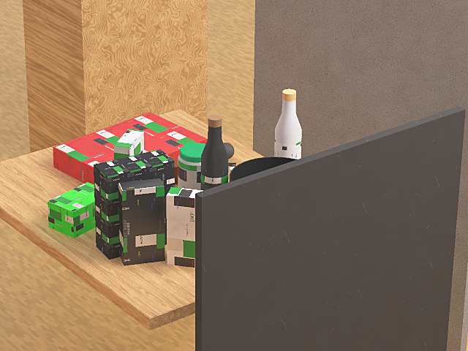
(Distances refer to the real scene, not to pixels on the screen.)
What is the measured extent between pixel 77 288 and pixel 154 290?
1278 millimetres

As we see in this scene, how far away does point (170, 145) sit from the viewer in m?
3.777

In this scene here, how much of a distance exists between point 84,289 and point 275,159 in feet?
3.703

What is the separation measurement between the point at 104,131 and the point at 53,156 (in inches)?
5.32

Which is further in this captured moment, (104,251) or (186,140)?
(186,140)

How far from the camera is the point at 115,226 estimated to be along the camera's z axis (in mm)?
3375

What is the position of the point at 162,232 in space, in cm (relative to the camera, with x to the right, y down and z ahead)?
(-14.8, 11.7, 336.6)

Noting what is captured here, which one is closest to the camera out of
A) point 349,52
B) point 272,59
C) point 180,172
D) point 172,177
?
point 172,177

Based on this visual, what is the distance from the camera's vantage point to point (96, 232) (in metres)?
3.432

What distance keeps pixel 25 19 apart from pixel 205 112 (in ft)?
2.111

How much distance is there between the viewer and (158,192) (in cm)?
332.3

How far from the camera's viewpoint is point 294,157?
3.664 m

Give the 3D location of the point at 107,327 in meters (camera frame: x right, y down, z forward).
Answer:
(-0.340, 0.407, 4.353)

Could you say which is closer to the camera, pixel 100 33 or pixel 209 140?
pixel 209 140

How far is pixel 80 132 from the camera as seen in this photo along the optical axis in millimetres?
4976

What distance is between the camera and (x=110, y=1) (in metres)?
4.824

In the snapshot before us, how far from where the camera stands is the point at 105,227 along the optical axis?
3379 millimetres

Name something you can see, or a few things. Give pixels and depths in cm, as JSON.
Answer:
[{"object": "box", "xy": [142, 221], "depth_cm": 334.3}]
